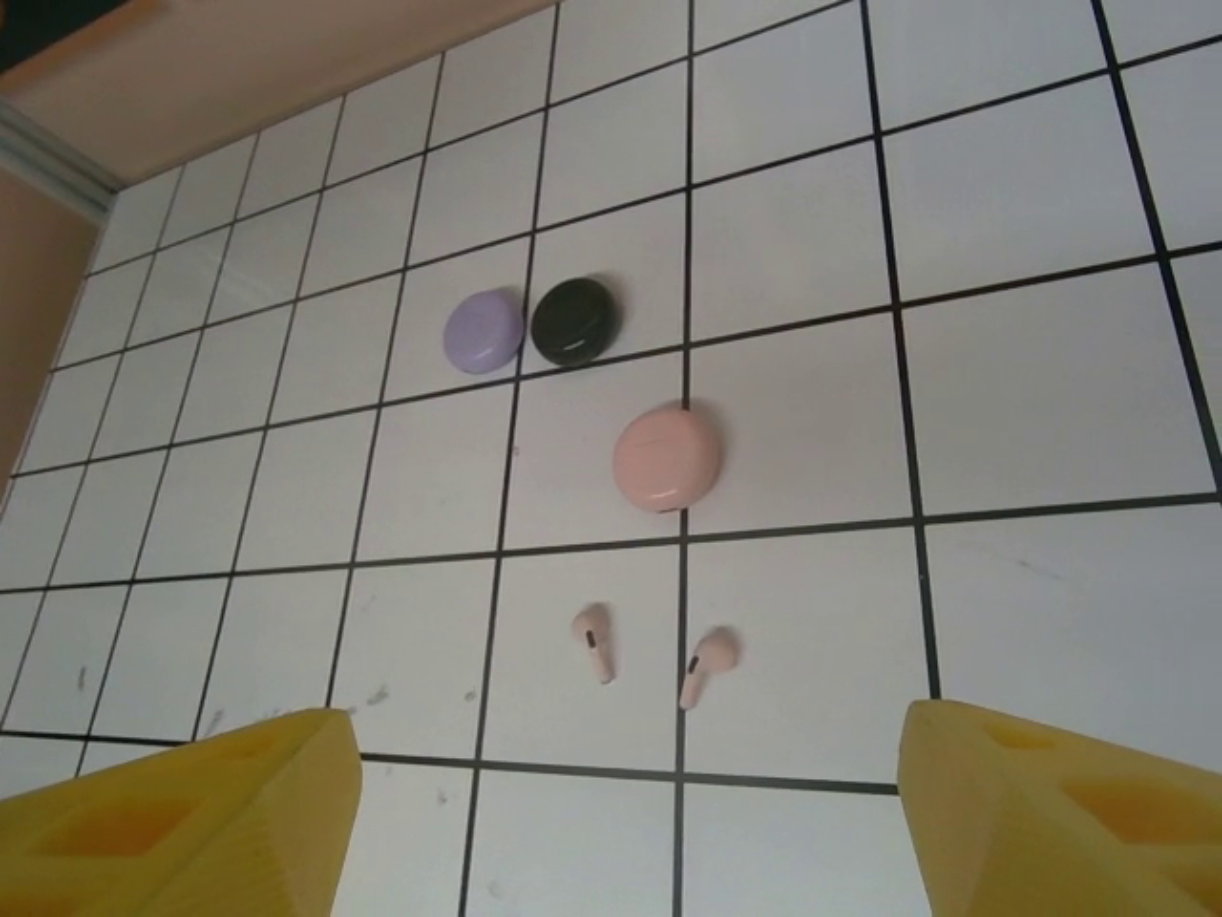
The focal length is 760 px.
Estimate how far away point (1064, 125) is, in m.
0.332
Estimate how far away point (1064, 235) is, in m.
0.315
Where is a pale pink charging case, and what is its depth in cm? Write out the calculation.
Position in the image: (669, 453)
Edges: (613, 459), (718, 459)
Size in pixels = 718 - 613 = 105 px
True size ~ 4.8 cm
Distance = focal length * true size / size in pixels = 760 * 4.8 / 105 = 34.7 cm
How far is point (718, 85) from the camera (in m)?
0.432
